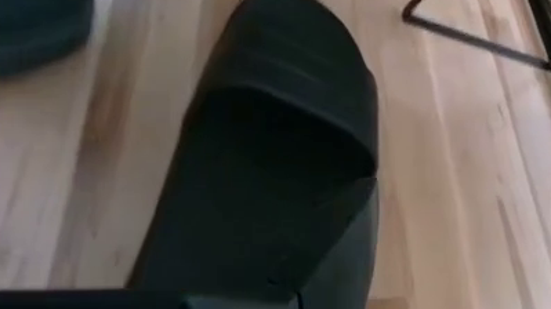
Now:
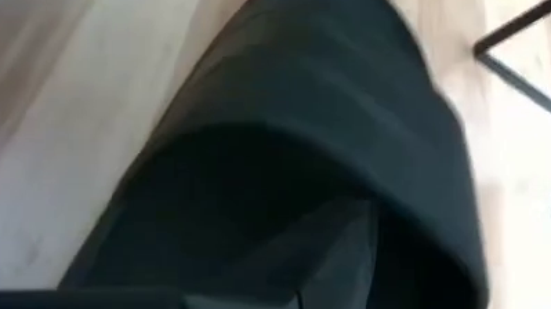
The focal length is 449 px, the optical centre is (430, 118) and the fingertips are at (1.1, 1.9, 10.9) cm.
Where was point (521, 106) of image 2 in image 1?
[451, 50]
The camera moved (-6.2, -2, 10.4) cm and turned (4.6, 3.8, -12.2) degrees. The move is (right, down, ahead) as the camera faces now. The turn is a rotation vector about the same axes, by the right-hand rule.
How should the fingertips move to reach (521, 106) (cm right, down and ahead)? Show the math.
In image 1: (451, 50)
Lens distortion: small
Without the rotation = (451, 50) rotated by (-4.6, -3.8, 12.2) degrees = (431, 89)
Parallax in x = 431 - 521 = -90 px
Pixels from centre = 431 - 430 = 1 px
Depth = (focal length * move right - pixels from centre * move ahead) / parallax = (449 * (-6.2) - 1 * 10.4) / (-90) = (-2783.8 - 10.4) / (-90) = -2794.2 / (-90) = 31.0 cm
Right of the camera = (x - centre x) * depth / focal length = (521 - 430) * 31.0 / 449 = 6.3 cm
Down from the camera = (y - centre y) * depth / focal length = (106 - 118) * 31.0 / 449 = -0.8 cm
From the fingertips = (right, down, depth) - fingertips = (6.3, -0.8, 31.0) - (1.1, 1.9, 10.9) = (5.2, -2.7, 20.1) cm
Between the fingers? no
